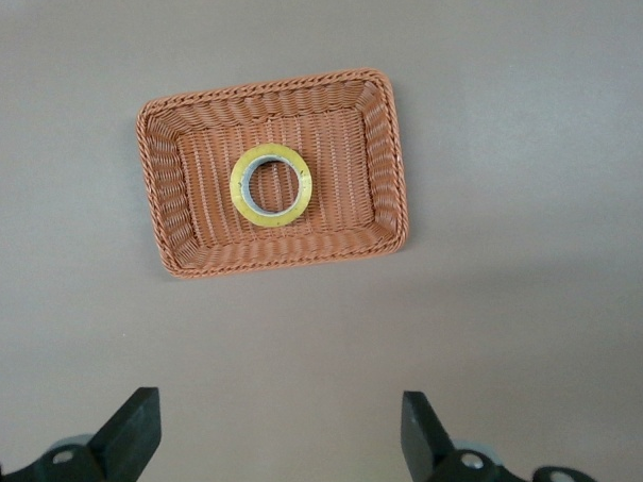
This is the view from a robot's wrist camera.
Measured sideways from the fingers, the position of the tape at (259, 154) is 0.055 m to the left.
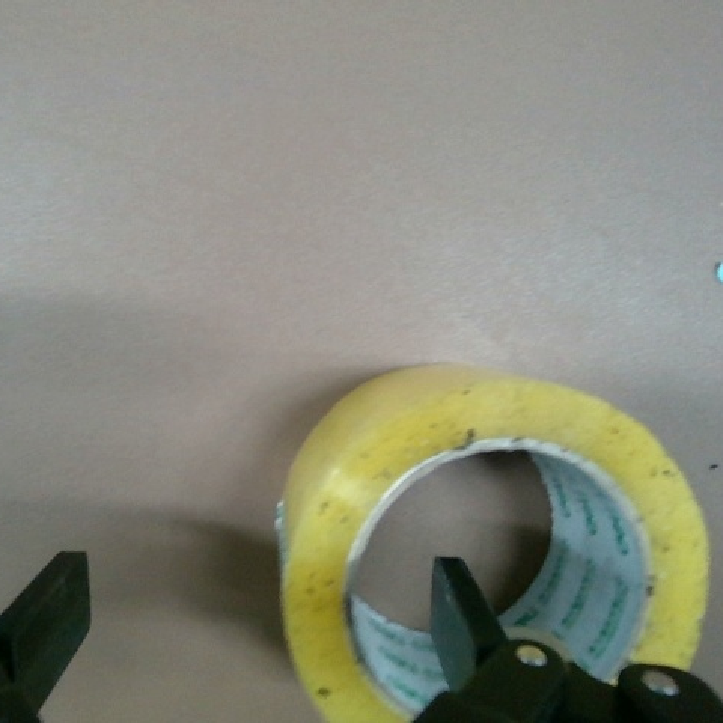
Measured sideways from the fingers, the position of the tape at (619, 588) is 0.095 m to the right.
